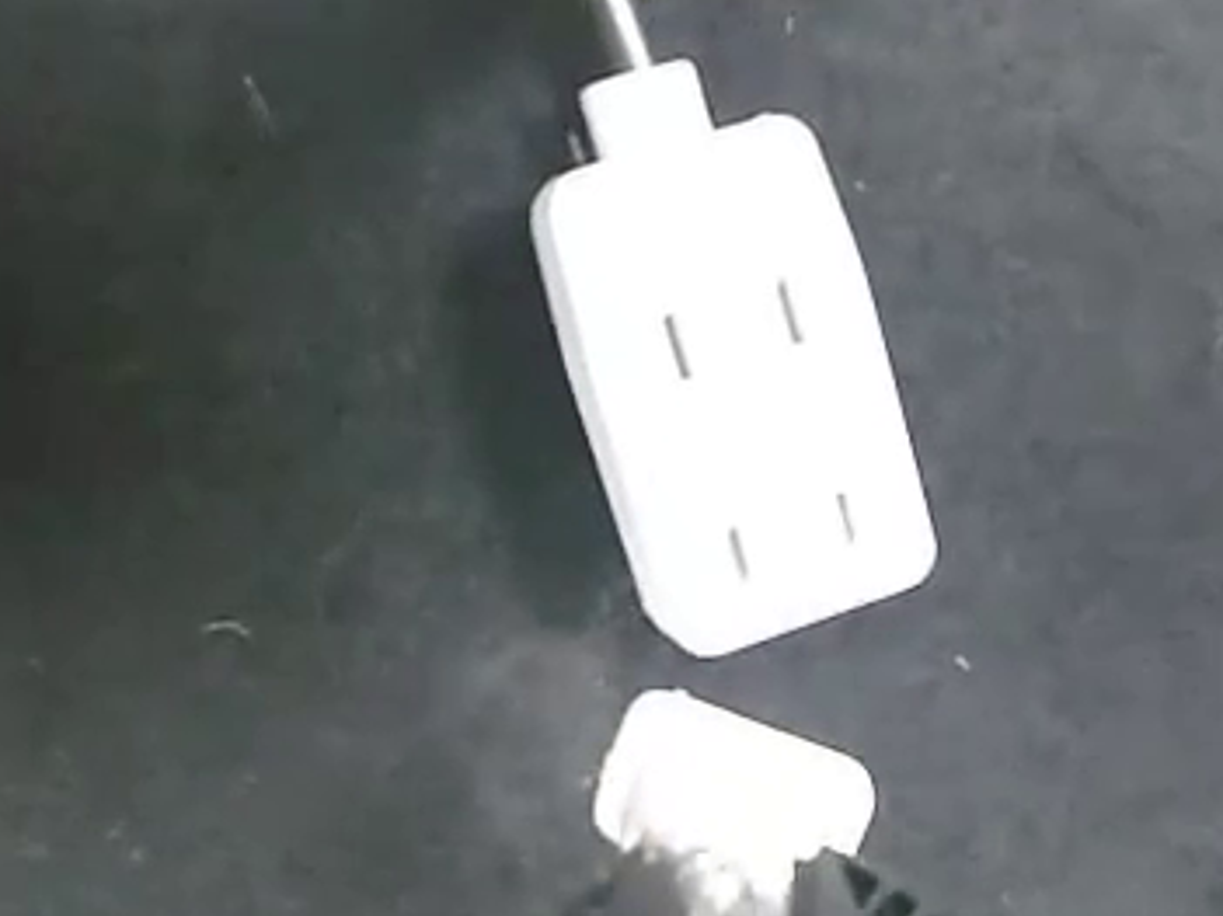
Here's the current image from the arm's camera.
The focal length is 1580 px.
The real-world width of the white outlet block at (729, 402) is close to 3 cm.
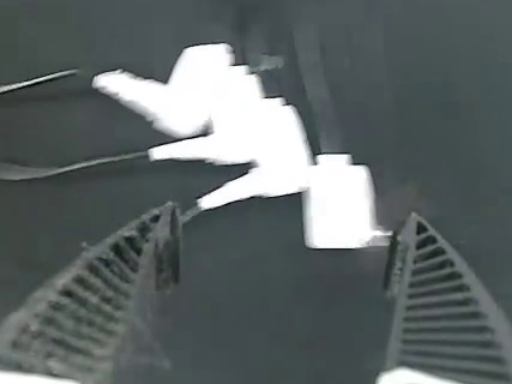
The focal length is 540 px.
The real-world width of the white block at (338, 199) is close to 4 cm.
